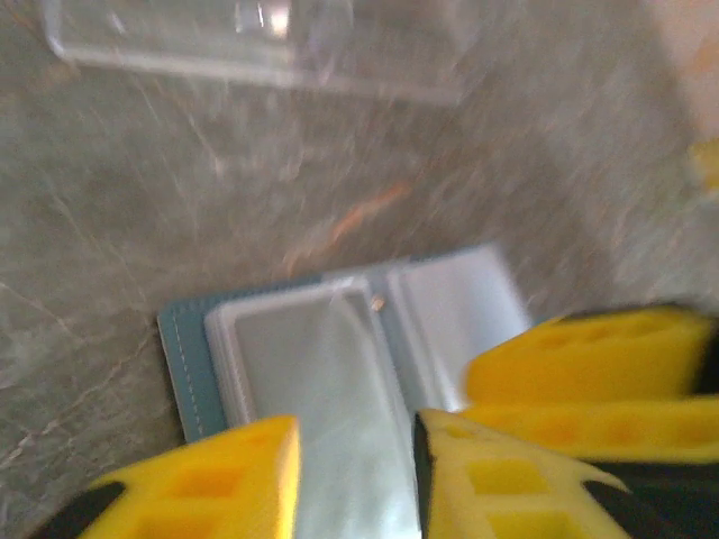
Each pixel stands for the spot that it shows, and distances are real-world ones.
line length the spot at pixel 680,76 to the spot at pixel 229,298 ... 66 centimetres
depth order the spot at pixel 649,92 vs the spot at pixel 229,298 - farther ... The spot at pixel 649,92
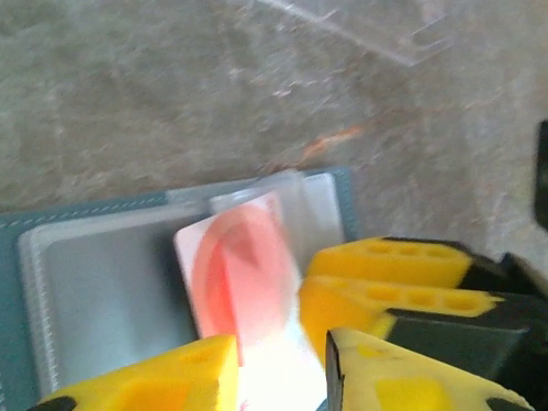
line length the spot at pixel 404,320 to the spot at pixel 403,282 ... 5 centimetres
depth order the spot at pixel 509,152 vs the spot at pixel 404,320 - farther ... The spot at pixel 509,152
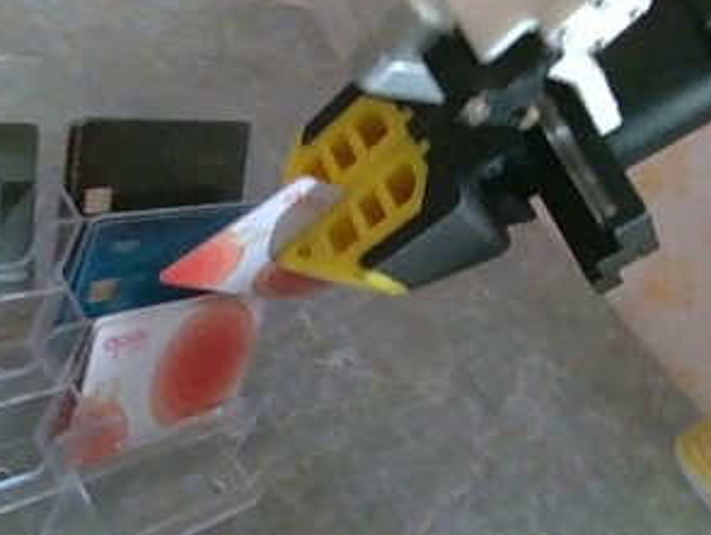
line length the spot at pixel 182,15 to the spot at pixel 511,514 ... 41 centimetres
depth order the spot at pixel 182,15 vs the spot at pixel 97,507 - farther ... The spot at pixel 182,15
